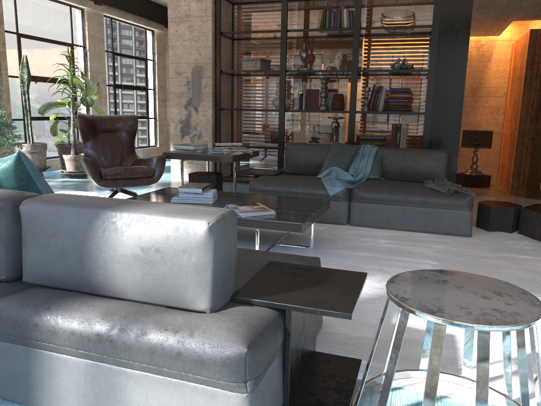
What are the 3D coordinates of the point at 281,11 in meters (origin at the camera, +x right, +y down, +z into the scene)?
(0.14, -2.48, 6.07)

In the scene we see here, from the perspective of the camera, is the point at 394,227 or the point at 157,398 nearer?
the point at 157,398

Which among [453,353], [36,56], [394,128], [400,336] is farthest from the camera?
[36,56]

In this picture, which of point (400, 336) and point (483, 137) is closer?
point (400, 336)

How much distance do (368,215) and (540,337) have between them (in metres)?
2.10

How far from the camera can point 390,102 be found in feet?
20.3

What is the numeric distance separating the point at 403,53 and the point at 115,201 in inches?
218

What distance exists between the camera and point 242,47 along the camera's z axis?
6.95 meters

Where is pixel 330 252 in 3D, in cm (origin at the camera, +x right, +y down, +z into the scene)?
(44, 36, 343)

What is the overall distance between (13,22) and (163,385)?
716 centimetres

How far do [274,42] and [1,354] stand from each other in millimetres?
5995

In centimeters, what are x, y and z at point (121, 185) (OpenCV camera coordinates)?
(-146, -17, 459)

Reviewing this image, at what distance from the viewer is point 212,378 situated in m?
1.34

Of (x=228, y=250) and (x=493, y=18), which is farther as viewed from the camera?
(x=493, y=18)

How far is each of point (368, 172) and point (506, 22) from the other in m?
6.08

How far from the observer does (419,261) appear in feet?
10.7

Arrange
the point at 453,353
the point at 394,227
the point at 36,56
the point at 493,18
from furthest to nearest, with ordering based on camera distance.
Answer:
the point at 493,18 > the point at 36,56 > the point at 394,227 > the point at 453,353

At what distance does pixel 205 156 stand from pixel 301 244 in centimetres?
168

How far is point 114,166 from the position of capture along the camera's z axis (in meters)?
4.81

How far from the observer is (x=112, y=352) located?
144cm

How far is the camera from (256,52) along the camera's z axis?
22.6 ft

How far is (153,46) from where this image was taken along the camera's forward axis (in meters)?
10.3

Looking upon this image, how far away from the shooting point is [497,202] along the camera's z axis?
433 cm
